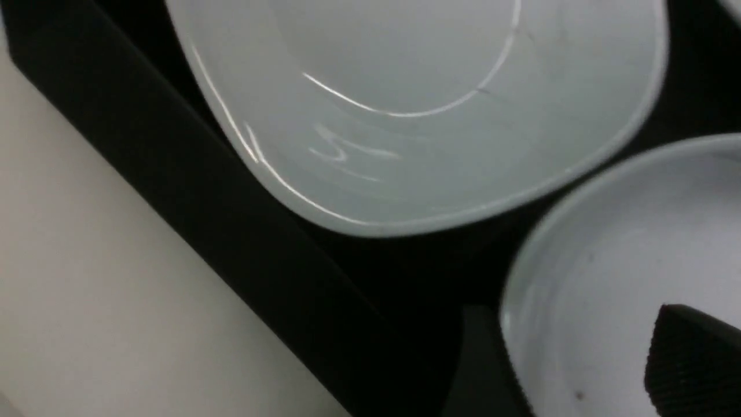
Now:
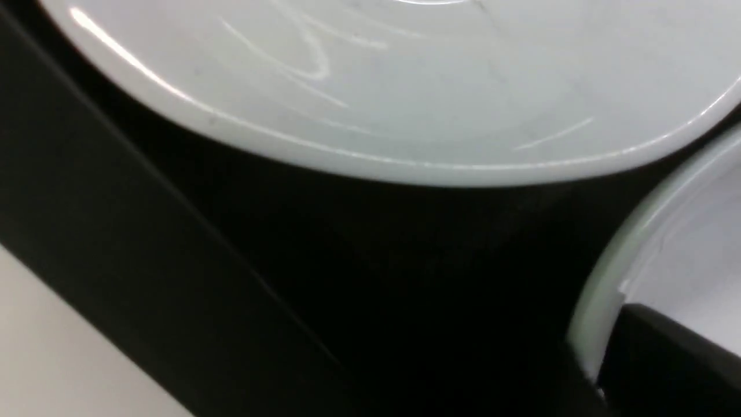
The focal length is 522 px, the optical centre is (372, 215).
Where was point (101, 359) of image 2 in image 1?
[242, 332]
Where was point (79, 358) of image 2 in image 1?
[227, 331]
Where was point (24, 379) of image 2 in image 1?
[190, 346]
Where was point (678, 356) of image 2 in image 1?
on the gripper
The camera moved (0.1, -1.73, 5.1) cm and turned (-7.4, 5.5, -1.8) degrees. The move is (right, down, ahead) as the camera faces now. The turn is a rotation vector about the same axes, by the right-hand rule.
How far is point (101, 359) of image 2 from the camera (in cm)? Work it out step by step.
In image 1: (242, 332)
Lens distortion: small
With the camera's turn undone = (242, 332) rotated by (7.4, -5.5, 1.8) degrees = (188, 260)
Disparity in y = 260 − 359 = -99 px
Pixels from centre = 260 − 215 = 45 px
Depth = (focal length × move down − pixels from centre × move ahead) ÷ disparity = (522 × (-1.73) − 45 × 5.1) ÷ (-99) = (-903.06 − 229.5) ÷ (-99) = -1132.56 ÷ (-99) = 11.4 cm
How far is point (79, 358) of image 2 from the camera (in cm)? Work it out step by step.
In image 1: (227, 331)
Lens distortion: small
With the camera's turn undone = (227, 331) rotated by (7.4, -5.5, 1.8) degrees = (172, 259)
Disparity in y = 259 − 358 = -99 px
Pixels from centre = 259 − 215 = 44 px
Depth = (focal length × move down − pixels from centre × move ahead) ÷ disparity = (522 × (-1.73) − 44 × 5.1) ÷ (-99) = (-903.06 − 224.4) ÷ (-99) = -1127.46 ÷ (-99) = 11.4 cm
